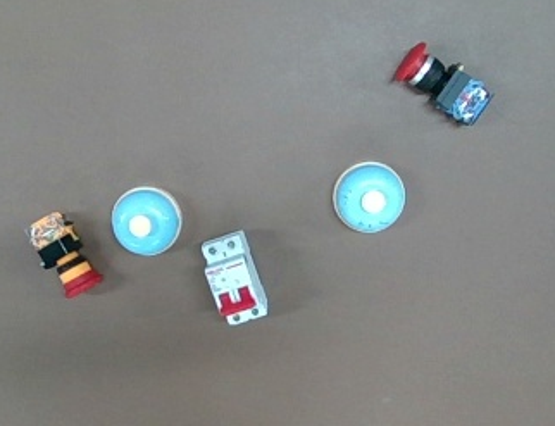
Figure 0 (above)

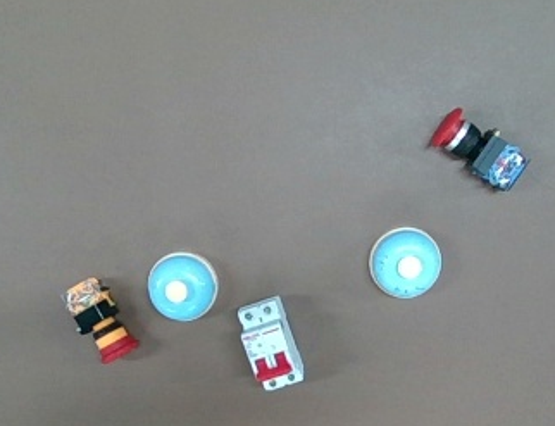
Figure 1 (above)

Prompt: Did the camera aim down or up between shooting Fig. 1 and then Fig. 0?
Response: down

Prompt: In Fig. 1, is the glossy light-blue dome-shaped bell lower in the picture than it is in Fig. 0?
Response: yes

